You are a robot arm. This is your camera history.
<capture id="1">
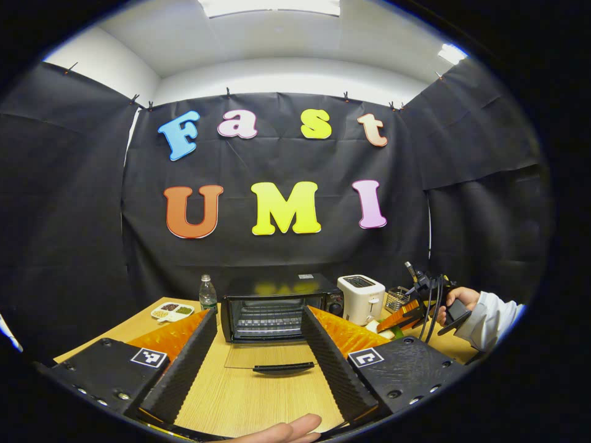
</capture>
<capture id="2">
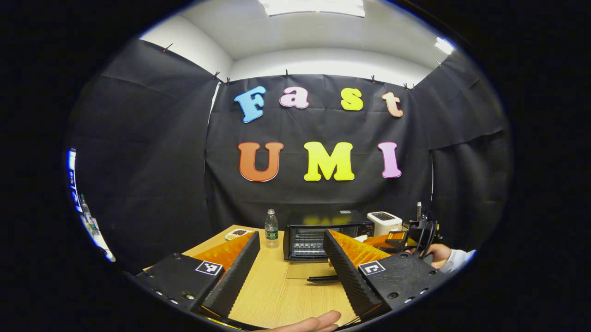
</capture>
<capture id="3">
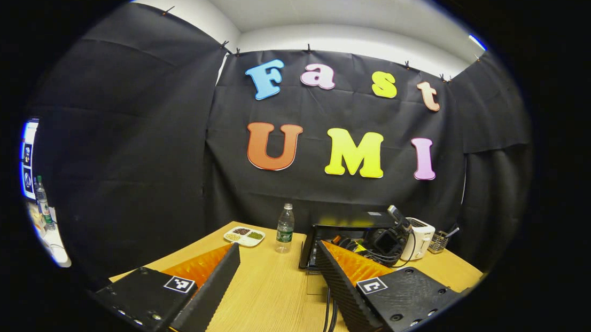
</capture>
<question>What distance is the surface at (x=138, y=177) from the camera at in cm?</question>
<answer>49.2</answer>
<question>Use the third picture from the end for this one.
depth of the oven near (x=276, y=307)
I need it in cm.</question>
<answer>63.1</answer>
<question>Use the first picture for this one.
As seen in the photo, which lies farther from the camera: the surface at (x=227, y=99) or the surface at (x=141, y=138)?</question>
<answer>surface at (x=227, y=99)</answer>
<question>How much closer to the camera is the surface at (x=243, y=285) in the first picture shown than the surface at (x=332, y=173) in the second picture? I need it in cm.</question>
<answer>39.6</answer>
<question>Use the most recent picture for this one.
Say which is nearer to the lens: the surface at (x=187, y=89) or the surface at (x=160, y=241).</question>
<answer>surface at (x=160, y=241)</answer>
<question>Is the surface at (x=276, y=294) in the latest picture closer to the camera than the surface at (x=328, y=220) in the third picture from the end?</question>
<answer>yes</answer>
